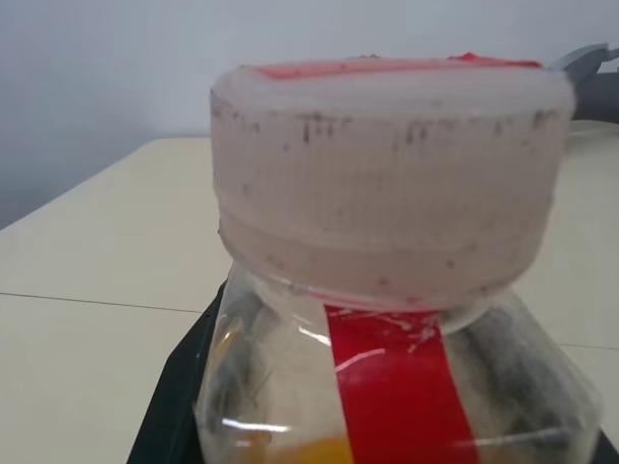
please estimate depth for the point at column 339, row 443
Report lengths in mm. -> approx. 64 millimetres
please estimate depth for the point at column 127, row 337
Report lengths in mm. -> approx. 272 millimetres
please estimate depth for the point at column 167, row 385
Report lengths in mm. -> approx. 66 millimetres
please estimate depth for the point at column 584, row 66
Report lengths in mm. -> approx. 376 millimetres
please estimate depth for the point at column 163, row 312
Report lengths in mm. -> approx. 290 millimetres
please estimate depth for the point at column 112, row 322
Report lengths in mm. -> approx. 288 millimetres
